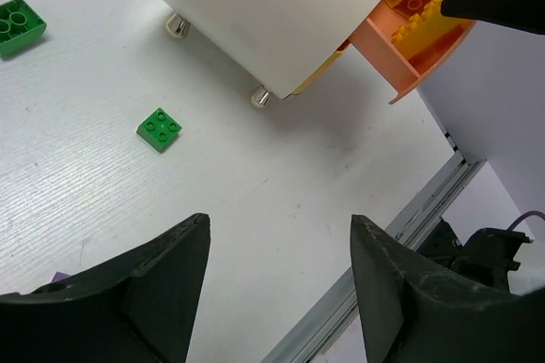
Prompt: Teleop here, how wide is the green brick at (160,129) so I can set the jaws?
Options: 0.6 inches | 1.3 inches | 0.3 inches
Response: 1.3 inches

Prompt: Can you tell how far the green brick at (160,129) is from the camera?
Options: 15.0 inches | 32.0 inches | 7.0 inches
Response: 15.0 inches

